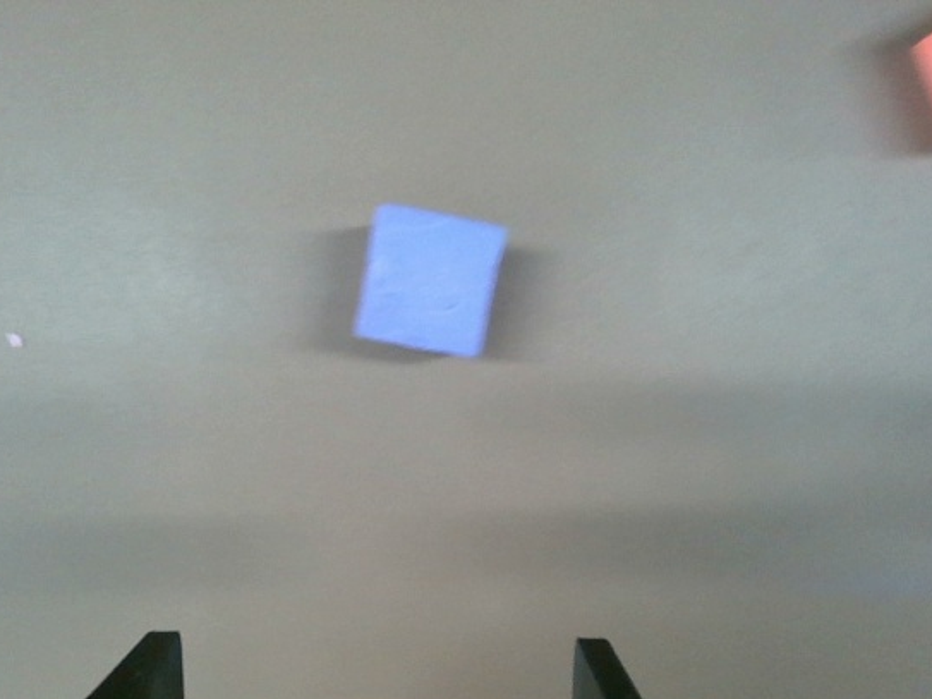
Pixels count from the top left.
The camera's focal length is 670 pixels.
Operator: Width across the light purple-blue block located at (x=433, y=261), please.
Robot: 0.059m
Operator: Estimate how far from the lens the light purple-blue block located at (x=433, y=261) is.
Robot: 0.301m
